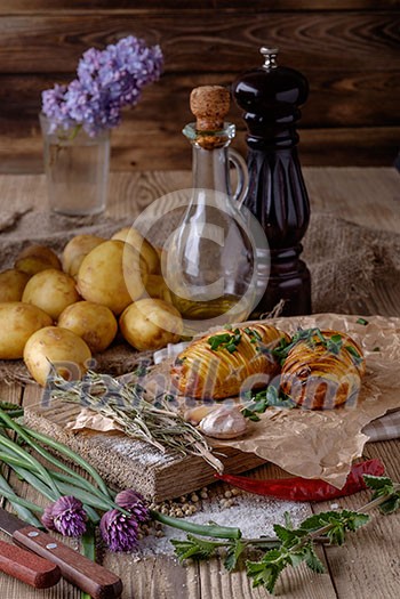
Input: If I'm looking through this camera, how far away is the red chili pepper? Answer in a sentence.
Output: It's 0.99 metres away.
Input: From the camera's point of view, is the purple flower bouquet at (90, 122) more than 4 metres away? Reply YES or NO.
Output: NO.
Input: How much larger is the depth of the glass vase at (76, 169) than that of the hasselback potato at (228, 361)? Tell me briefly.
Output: 0.53 metres behind.
